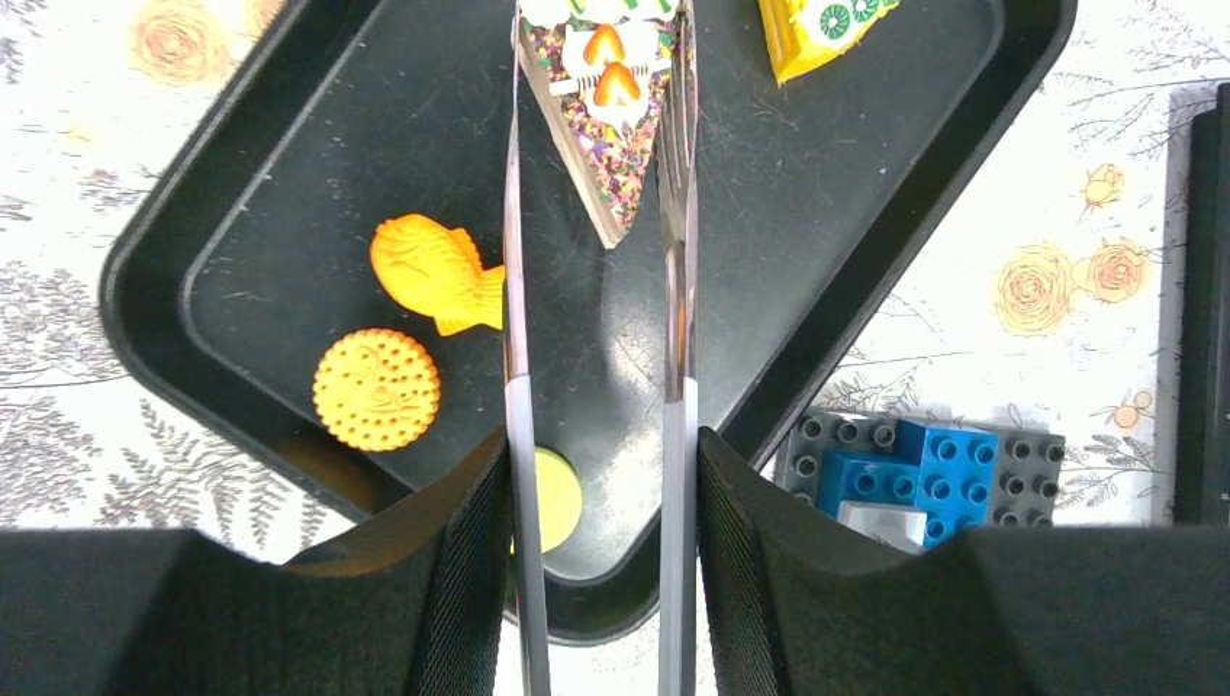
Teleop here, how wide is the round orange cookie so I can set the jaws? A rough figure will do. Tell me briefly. Approximately 47 millimeters.
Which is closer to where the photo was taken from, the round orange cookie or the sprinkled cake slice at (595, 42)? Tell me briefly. The sprinkled cake slice, by the look of it.
